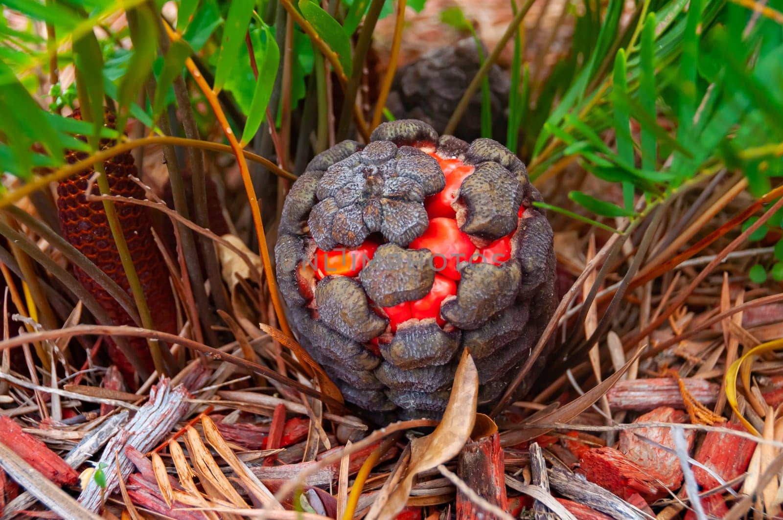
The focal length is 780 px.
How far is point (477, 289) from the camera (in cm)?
30.5
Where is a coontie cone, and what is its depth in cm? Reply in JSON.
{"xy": [416, 268], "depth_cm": 30.3}
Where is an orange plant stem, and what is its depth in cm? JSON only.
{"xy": [246, 182], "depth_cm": 32.7}
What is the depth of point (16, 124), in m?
0.268
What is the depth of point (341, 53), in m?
0.359
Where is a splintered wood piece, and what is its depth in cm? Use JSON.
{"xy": [139, 438], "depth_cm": 35.5}
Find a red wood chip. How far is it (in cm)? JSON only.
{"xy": [659, 393], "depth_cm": 38.4}
